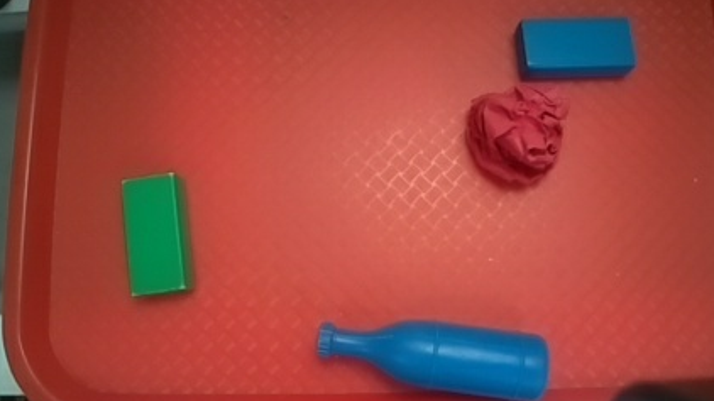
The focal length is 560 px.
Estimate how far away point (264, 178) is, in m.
0.316
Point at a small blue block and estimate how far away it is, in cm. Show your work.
Position in the image: (576, 49)
Opposite edges: (520, 47), (633, 47)
Apparent size = 633 − 520 = 113 px
True size ≈ 6.7 cm
Distance = focal length × true size / apparent size = 560 × 6.7 / 113 = 33.2 cm
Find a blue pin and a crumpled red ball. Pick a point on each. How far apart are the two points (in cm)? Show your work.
Blue pin: pixel (439, 359), depth ≈ 27.5 cm
Crumpled red ball: pixel (516, 136), depth ≈ 30.3 cm
Gap across the image ≈ 12.4 cm
Depth gap = 30.3 − 27.5 = 2.8 cm
Total distance = √(gap across the image² + depth gap²) = √(12.4² + 2.8²) = 12.7 cm
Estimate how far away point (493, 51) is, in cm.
32.5
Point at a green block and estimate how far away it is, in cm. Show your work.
Position in the image: (156, 236)
Opposite edges: (151, 176), (162, 292)
Apparent size = √((162 − 151)² + (292 − 176)²) = 117 px
True size ≈ 6.5 cm
Distance = focal length × true size / apparent size = 560 × 6.5 / 117 = 31.1 cm
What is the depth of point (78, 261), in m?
0.311
